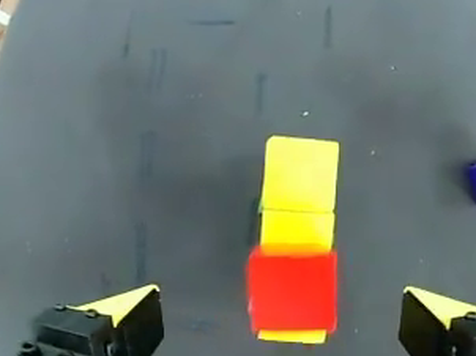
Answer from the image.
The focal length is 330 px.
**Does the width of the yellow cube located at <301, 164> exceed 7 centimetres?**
no

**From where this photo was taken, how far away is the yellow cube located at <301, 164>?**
That's 14.1 centimetres.

